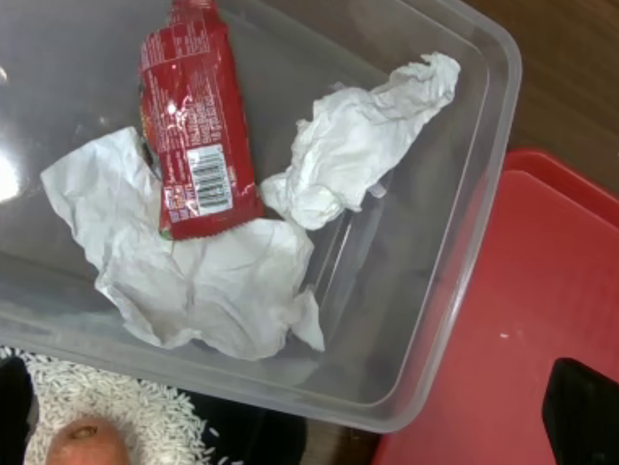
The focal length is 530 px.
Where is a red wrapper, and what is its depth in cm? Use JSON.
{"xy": [192, 117], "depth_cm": 25.1}
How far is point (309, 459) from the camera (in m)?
0.314
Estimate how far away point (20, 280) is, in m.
0.254
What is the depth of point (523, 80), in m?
0.377
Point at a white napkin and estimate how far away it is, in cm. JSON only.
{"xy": [207, 288], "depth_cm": 26.2}
